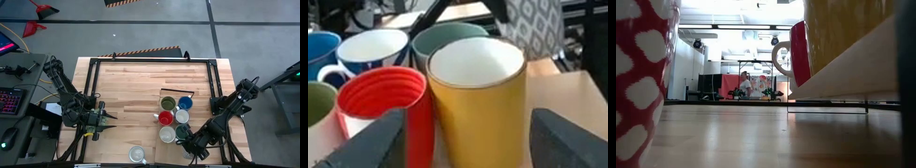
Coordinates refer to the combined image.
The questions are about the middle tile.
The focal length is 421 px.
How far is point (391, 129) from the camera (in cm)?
9.0
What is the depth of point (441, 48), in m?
0.421
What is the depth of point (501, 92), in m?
0.360
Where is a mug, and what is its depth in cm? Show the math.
Pixel: (535, 6)
Edge pixels: (508, 11), (561, 7)
Size in pixels = √((561 - 508)² + (11 - 7)²) = 53 px
True size ≈ 6.3 cm
Depth = focal length × true size / size in pixels = 421 × 6.3 / 53 = 50.0 cm
